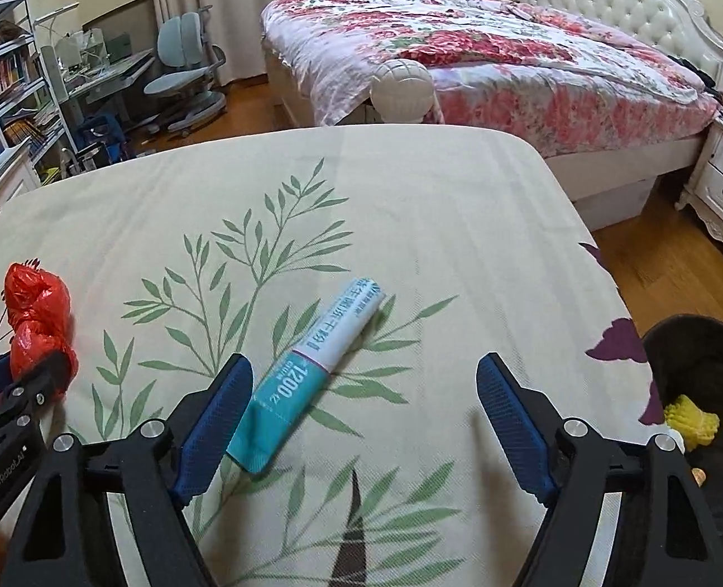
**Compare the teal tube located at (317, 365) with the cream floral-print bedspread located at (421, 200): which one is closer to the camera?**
teal tube

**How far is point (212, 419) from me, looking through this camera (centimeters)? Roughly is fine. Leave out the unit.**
8

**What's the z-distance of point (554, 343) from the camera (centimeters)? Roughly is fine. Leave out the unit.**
14

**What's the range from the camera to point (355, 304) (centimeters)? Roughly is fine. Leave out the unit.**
14

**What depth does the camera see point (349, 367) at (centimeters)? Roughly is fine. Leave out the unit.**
14

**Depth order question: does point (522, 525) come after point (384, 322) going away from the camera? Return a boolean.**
false

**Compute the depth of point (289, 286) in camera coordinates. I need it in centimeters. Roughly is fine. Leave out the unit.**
17

